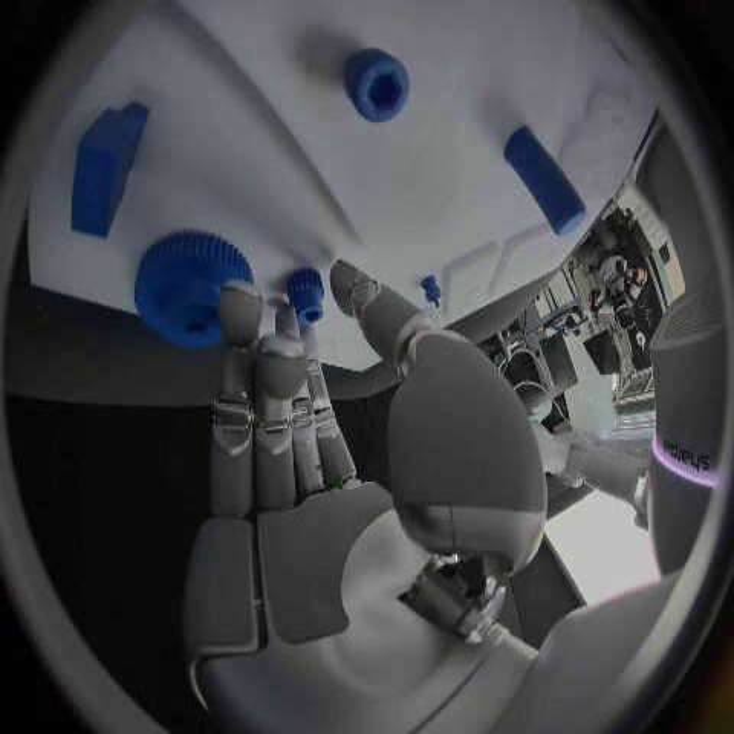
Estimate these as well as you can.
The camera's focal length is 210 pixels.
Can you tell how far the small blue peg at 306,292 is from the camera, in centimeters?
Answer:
~10.5 cm
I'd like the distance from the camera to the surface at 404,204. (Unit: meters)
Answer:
~0.079 m
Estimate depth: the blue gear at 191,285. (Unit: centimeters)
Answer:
~6.6 cm
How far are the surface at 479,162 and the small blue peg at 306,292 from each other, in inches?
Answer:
~3.9 in
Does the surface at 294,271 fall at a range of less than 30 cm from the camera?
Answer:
Yes
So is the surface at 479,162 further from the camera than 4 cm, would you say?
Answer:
Yes
